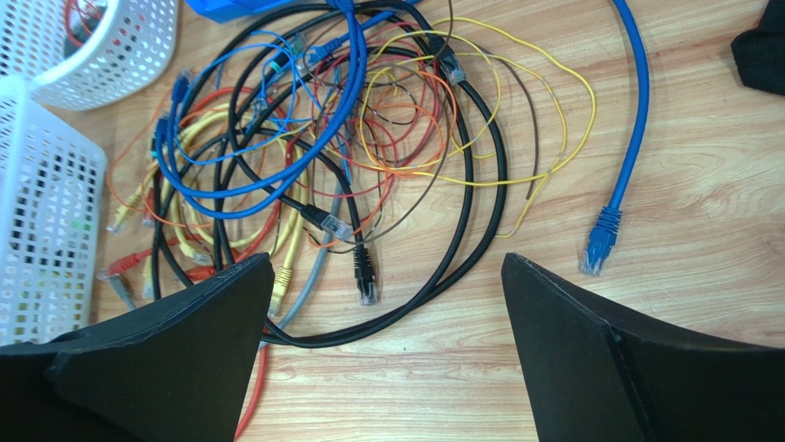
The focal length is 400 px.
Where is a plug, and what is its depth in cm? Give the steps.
Pixel: (601, 244)
Opposite edges: (589, 275), (612, 209)
Apparent size = sqrt((612 - 589)^2 + (275 - 209)^2) = 70 px
Actual size ≈ 4.3 cm
Depth = focal length * actual size / apparent size = 400 * 4.3 / 70 = 24.6 cm
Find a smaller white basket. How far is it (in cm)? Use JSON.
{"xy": [53, 161], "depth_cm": 39.2}
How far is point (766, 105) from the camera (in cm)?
23.5
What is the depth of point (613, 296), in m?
0.246
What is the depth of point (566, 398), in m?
0.095
